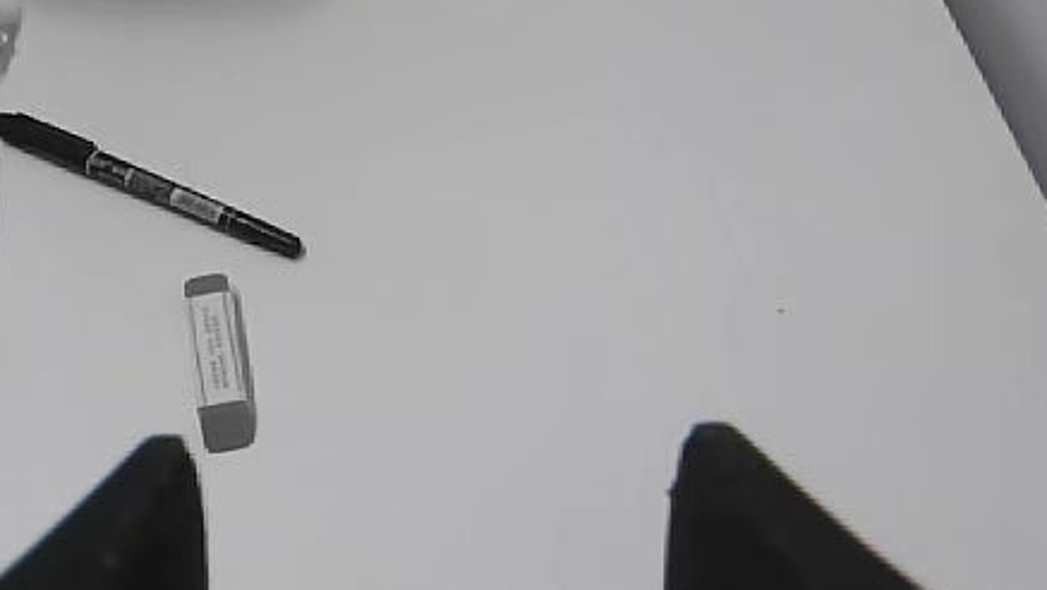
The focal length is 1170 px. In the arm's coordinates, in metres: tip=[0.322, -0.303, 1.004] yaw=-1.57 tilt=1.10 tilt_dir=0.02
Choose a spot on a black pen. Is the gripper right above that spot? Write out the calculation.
Black pen: pixel (22, 133)
Where the gripper would land: below the picture
Gap right in the picture ≈ -0.164 m
Gap up in the picture ≈ 0.278 m
Picture right, in the arm's axes = (cos(yaw), sin(yaw)) = (cos(-1.57), sin(-1.57)) = (0.001, -1.000)
Picture up, in the arm's axes = (-sin(yaw), cos(yaw)) = (1.000, 0.001)
Move = gap right × picture right + gap up × picture up = -0.164 × (0.001, -1.000) + 0.278 × (1.000, 0.001) = (0.278, 0.164) m
Goal = tip + move = (0.322, -0.303) + (0.278, 0.164) = (0.600, -0.139) m
Distance to move = √(0.278² + 0.164²) = 0.323 m
Lined up (within 0.02 m)? 0.323 ≥ 0.02, so no
